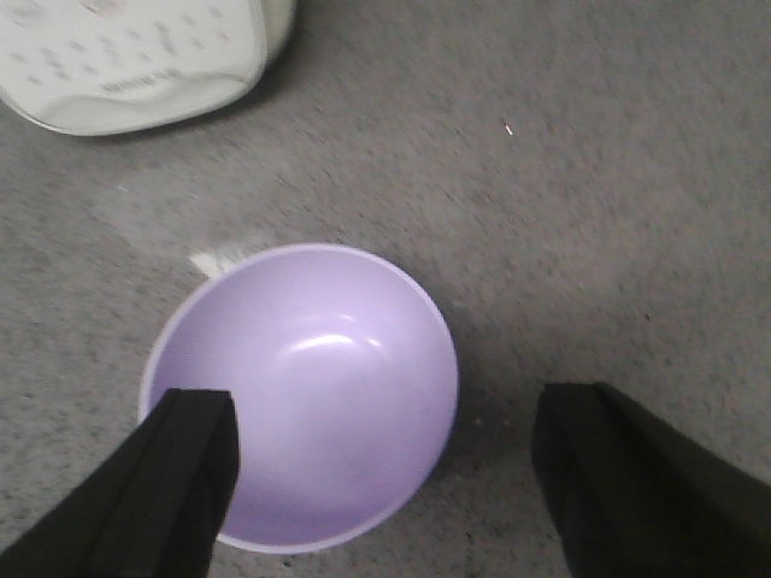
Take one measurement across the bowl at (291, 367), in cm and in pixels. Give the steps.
Actual size: about 12.7 cm
Endpoints: (229, 272), (389, 515)
Apparent size = sqrt((389 - 229)^2 + (515 - 272)^2) = 291 px
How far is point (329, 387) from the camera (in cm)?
28.8
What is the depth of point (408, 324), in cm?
27.9
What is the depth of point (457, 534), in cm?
27.2
